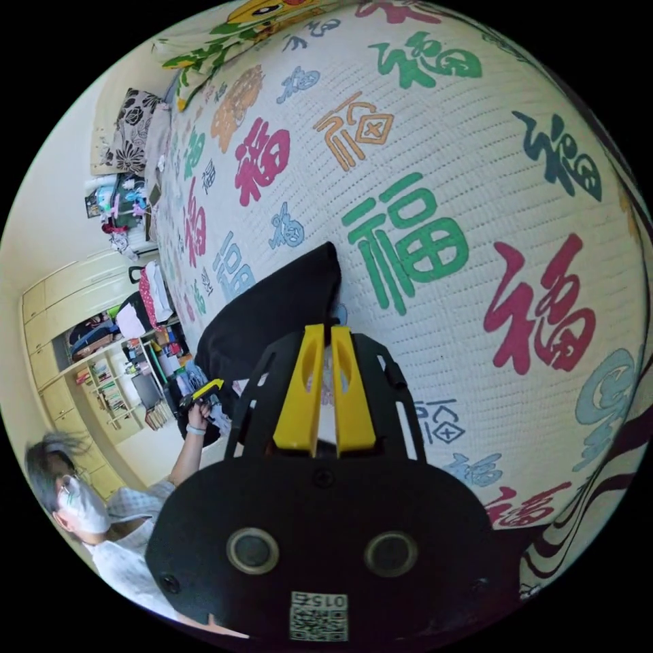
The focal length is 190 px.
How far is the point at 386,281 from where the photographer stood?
0.16m

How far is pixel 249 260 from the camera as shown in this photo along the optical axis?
0.26m

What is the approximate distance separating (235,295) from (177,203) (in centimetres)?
48.4

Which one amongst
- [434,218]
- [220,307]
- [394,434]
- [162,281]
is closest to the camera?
[394,434]

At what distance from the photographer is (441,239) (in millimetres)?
120

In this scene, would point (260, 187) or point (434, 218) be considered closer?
point (434, 218)

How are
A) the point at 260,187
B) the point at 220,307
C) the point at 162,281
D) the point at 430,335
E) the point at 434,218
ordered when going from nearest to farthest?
the point at 434,218 → the point at 430,335 → the point at 260,187 → the point at 220,307 → the point at 162,281

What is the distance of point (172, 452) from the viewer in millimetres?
2075

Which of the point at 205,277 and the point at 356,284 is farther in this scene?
the point at 205,277

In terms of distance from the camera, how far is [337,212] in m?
0.16

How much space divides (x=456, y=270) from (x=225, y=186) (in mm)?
354

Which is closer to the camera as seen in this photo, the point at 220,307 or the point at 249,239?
the point at 249,239

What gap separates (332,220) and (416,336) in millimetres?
133

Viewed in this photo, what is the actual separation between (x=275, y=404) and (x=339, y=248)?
152mm

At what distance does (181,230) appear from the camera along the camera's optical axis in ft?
1.47

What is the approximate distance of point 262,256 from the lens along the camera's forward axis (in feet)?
0.79

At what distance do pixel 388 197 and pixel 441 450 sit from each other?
0.27 metres

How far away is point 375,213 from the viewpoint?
0.463 feet

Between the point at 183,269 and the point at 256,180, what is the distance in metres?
0.53

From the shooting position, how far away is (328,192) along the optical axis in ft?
0.51

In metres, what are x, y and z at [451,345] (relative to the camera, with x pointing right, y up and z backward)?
(0.107, -0.012, -0.142)

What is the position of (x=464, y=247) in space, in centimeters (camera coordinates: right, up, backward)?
(10.2, 6.1, -11.1)

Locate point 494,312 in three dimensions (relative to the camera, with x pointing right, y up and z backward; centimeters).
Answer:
(12.9, 1.4, -11.2)
